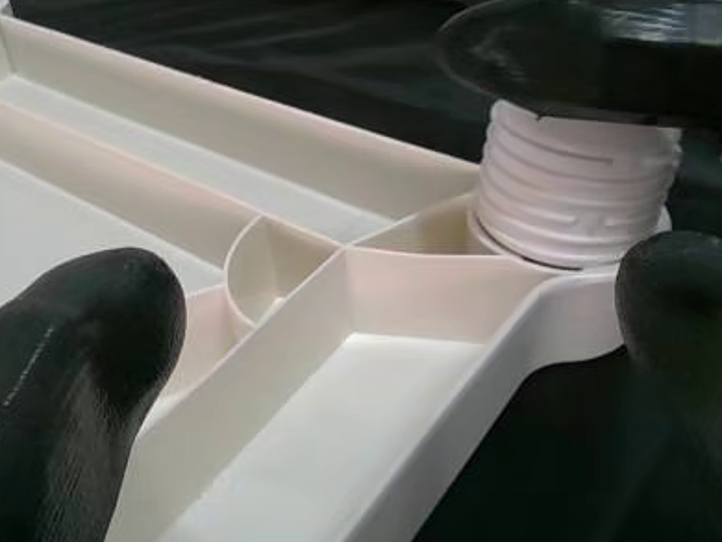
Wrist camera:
1. If I'm looking through this camera, how far away is the point at (313, 89) (centimeters)? No need to be exact.
Close to 34 centimetres.
2. Compared with the point at (2, 67), is the point at (356, 424) closer to the camera?
Yes
3. Tell me: the point at (447, 526) or the point at (293, 208), which is nearer the camera?
The point at (447, 526) is nearer.
